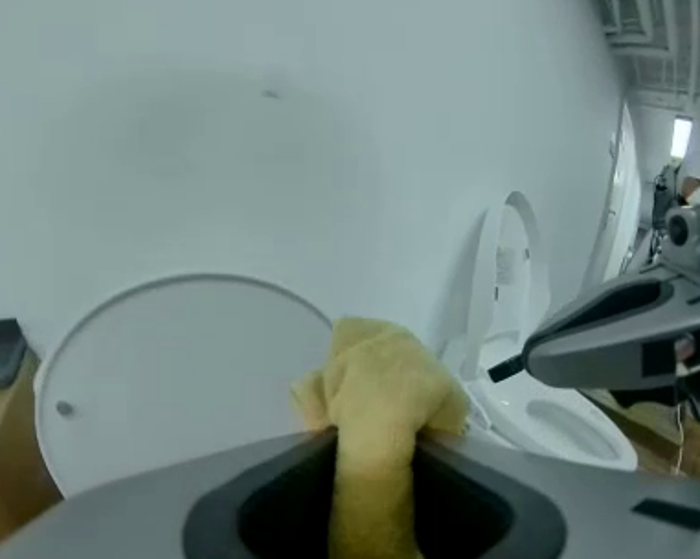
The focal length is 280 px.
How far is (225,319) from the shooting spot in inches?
9.23

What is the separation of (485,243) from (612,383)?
66.1cm

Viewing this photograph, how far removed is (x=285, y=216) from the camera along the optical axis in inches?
18.72

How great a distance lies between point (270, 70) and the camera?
38.0cm

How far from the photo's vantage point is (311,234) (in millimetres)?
513

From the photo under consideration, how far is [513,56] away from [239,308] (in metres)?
1.070

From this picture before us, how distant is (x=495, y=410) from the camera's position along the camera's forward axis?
63.0cm

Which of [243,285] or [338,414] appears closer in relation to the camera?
[338,414]

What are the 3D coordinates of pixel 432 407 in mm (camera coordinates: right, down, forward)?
(33, 51, 102)

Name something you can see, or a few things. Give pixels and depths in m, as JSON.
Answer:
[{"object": "cloth", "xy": [377, 444], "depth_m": 0.088}]

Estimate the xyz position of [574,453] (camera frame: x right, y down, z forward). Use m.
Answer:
(0.548, 0.426, 0.489)

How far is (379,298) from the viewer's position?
661 mm

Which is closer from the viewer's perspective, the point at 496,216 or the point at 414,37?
the point at 414,37

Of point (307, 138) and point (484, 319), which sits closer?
point (307, 138)

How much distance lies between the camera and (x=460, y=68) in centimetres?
58.1

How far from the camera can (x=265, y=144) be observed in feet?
1.374

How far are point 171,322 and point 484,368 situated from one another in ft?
2.528

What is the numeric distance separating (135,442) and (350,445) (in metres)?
0.251
